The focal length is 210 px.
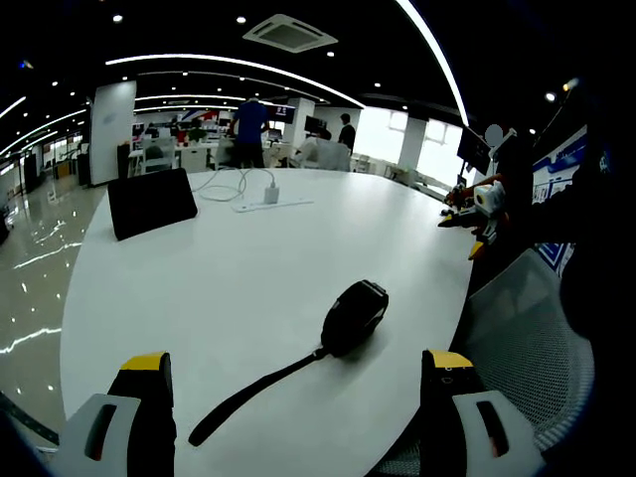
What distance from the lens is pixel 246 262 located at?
373 mm

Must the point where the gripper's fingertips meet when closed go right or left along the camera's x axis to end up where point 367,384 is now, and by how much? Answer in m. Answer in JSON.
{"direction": "right", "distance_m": 0.068}

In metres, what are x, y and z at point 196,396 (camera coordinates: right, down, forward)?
(-0.113, 0.148, 0.159)

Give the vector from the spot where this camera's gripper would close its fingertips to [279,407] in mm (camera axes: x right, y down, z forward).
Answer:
(-31, 99, 55)

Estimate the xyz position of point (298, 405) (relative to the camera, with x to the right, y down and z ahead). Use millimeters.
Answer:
(-8, 158, 176)

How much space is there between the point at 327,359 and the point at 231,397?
0.402 feet

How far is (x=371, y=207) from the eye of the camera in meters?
0.85

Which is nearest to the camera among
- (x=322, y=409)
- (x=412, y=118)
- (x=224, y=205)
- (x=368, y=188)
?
(x=322, y=409)

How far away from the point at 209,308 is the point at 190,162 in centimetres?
321.1

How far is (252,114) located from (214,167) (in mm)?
1160

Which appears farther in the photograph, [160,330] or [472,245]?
[472,245]

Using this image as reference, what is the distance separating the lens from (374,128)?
5303 millimetres

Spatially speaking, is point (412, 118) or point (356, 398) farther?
point (412, 118)

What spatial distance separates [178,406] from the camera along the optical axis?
0.460 ft

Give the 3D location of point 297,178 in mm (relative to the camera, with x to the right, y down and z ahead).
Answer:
(-49, -391, 1084)

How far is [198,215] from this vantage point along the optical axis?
1.677 ft

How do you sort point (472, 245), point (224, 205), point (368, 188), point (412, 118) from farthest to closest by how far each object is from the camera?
point (412, 118) → point (368, 188) → point (472, 245) → point (224, 205)

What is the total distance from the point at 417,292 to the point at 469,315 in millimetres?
145

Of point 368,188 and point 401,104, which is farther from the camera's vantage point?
point 401,104

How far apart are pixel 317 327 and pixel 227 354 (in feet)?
0.41

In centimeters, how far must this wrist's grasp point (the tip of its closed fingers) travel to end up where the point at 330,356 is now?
14.3

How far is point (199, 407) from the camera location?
14.8 cm

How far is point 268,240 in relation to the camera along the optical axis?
0.46 metres

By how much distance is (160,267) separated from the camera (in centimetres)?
30.9

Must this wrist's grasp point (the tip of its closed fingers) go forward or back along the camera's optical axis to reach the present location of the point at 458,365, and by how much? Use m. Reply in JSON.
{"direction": "back", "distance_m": 0.042}

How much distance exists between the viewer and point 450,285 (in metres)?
0.42

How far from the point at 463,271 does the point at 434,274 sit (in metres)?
0.16
